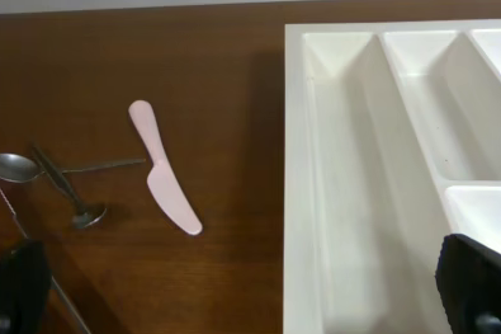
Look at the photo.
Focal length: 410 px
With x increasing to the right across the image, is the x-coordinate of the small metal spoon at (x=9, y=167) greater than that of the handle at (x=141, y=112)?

No

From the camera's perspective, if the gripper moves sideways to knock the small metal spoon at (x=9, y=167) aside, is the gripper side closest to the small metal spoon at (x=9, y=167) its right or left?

Left

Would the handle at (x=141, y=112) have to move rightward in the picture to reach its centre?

Yes

